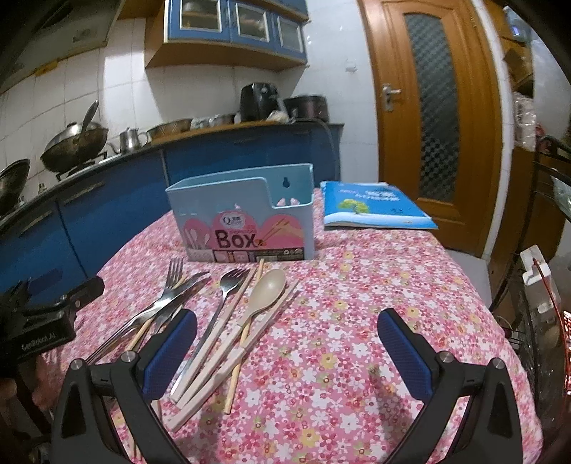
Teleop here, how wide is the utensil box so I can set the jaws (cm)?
12.8 cm
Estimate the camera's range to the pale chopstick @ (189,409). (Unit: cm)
11.3 cm
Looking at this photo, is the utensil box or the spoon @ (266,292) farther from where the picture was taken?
The utensil box
